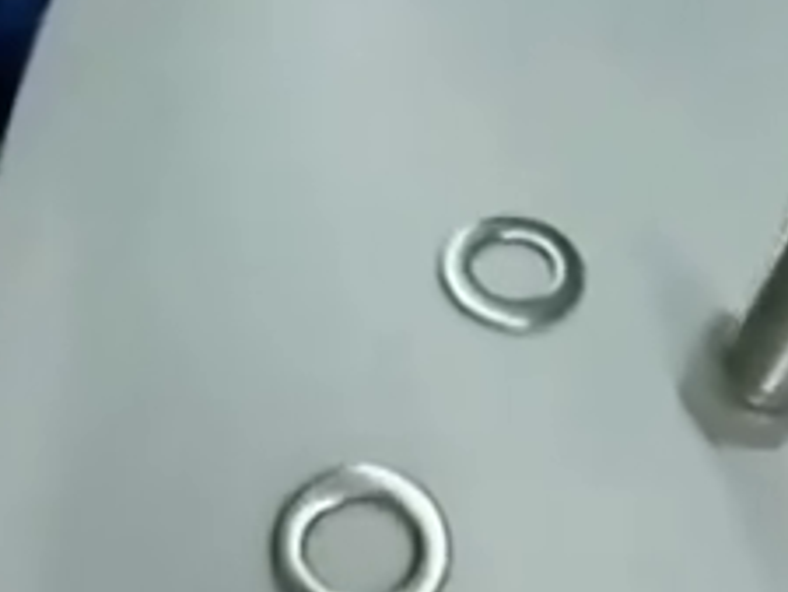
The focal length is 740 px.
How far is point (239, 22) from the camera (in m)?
0.262
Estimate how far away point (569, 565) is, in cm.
14.3
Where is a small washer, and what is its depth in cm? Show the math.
Location: (499, 313)
Edges: (443, 274), (583, 274)
Size in the image = 583 - 443 = 140 px
Physical size ~ 3.6 cm
Distance from the camera = focal length * physical size / size in the image = 740 * 3.6 / 140 = 19.0 cm
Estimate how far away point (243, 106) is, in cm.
23.0
